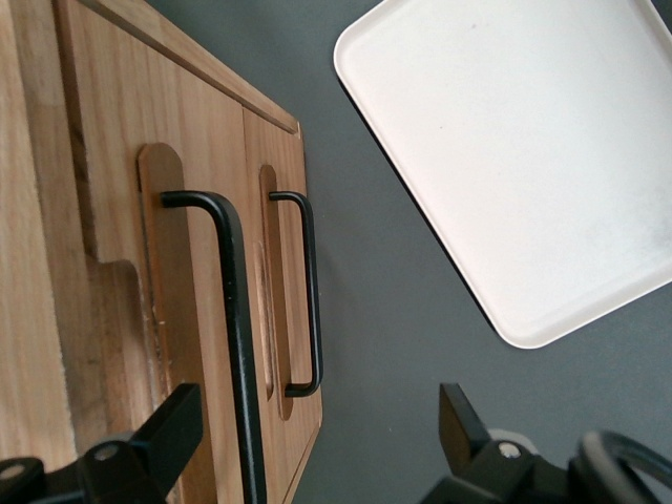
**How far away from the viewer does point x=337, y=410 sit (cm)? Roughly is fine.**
47 cm

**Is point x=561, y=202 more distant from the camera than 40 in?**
No

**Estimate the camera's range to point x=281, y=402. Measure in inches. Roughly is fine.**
13 in

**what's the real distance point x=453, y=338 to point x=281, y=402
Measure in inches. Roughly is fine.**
8 in

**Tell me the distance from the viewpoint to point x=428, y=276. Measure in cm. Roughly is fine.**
43 cm

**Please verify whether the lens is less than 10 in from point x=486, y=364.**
No

